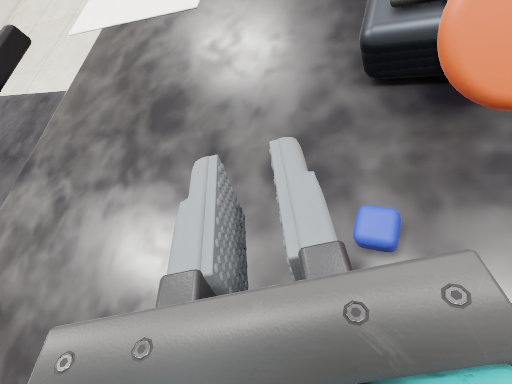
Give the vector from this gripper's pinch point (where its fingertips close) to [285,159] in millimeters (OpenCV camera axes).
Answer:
(10, -7, -25)

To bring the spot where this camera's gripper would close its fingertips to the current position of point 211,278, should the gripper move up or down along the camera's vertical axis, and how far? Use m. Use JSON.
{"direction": "down", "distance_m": 0.027}

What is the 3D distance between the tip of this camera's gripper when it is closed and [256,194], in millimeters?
127

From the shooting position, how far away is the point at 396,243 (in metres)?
0.19

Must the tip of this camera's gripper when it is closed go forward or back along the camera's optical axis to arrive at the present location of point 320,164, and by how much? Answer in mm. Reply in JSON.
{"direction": "forward", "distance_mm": 114}

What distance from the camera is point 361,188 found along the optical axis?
22.4 cm

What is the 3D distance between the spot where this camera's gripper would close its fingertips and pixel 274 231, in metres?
0.11

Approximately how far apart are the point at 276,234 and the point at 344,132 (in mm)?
96

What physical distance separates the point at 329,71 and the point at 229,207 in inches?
8.26

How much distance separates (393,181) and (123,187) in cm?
25.6

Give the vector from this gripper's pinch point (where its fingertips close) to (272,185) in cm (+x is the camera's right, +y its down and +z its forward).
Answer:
(1.3, -0.1, 12.4)

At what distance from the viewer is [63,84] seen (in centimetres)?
222.4

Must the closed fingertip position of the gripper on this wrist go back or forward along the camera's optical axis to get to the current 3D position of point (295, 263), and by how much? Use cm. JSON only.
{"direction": "back", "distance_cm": 5.0}

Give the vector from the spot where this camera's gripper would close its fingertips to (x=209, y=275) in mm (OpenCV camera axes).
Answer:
(-12, 26, -49)

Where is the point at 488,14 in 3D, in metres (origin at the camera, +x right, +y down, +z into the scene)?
(0.042, -0.032, 0.057)

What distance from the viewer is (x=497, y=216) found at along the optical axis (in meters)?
0.18

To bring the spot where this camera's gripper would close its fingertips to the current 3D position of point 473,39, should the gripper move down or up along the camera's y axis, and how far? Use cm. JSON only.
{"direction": "up", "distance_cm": 2.5}

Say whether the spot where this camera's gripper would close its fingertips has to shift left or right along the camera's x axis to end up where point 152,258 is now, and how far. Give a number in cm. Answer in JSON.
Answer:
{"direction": "left", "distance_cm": 8.9}

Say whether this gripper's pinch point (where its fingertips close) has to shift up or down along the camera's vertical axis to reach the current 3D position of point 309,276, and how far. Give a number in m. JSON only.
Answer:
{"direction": "down", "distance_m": 0.023}

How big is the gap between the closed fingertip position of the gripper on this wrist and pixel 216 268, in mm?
53
